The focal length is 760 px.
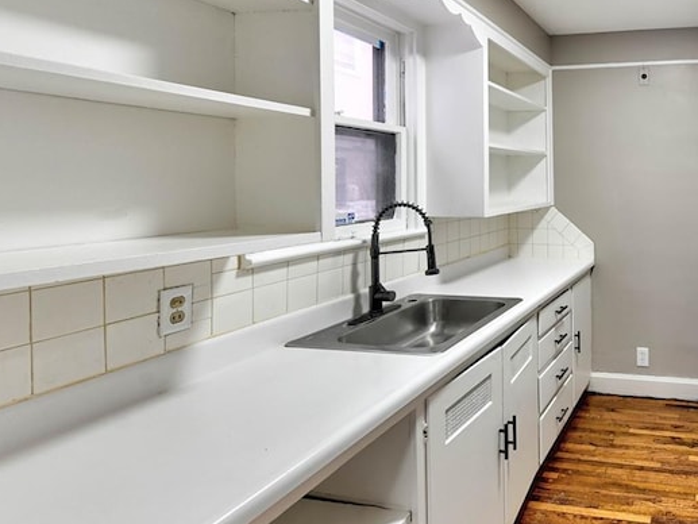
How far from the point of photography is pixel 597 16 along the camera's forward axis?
435cm

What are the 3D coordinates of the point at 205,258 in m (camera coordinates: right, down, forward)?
(-0.27, -0.01, 1.47)

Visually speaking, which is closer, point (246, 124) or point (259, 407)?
point (259, 407)

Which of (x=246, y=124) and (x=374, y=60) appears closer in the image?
(x=246, y=124)

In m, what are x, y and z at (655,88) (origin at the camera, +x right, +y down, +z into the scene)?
(1.90, -1.08, 4.66)

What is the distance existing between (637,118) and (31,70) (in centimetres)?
429

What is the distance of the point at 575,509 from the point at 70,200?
8.26ft

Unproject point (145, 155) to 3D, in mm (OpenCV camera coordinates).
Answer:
(-462, -240, 1744)

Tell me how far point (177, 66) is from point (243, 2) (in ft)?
0.74

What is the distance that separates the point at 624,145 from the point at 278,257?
324 cm

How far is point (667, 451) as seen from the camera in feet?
12.6

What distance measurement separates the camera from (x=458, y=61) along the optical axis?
3308 millimetres

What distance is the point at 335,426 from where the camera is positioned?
1511mm

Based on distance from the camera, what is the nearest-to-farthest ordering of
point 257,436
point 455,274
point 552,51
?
point 257,436
point 455,274
point 552,51

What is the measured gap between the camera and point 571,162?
487cm

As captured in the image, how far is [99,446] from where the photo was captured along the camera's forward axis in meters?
1.44

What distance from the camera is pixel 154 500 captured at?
1.18 metres

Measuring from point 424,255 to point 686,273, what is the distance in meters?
2.17

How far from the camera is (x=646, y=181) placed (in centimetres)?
472

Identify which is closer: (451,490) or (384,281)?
(451,490)

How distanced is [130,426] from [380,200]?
5.92 ft

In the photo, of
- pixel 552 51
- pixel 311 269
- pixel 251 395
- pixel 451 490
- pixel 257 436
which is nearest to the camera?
pixel 257 436

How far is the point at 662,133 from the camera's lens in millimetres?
4671
